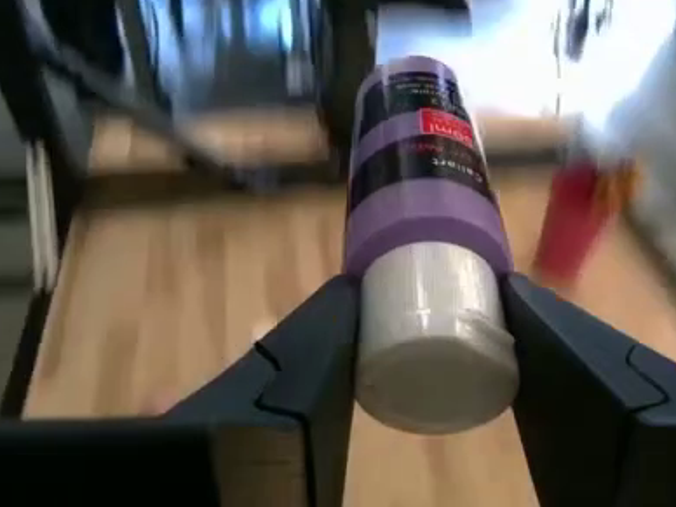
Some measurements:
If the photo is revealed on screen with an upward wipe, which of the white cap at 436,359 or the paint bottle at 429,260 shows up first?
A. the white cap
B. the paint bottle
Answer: A
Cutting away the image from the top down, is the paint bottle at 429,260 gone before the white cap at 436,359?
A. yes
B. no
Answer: A
